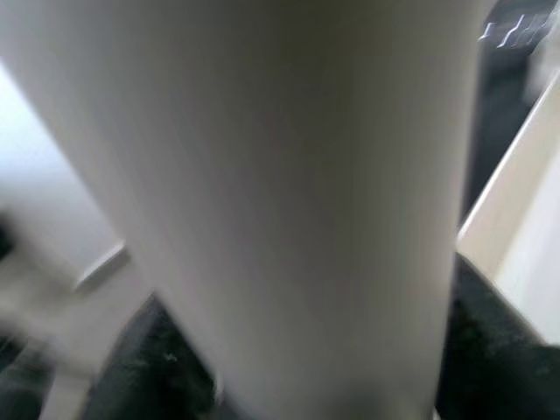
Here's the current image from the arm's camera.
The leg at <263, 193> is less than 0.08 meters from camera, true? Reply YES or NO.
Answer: YES
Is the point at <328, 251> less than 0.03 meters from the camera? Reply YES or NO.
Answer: NO
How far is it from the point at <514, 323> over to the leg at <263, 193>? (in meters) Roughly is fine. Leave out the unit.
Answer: 0.05
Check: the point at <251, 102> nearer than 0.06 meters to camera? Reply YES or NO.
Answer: YES
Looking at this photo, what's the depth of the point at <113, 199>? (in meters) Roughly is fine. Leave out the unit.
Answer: 0.06
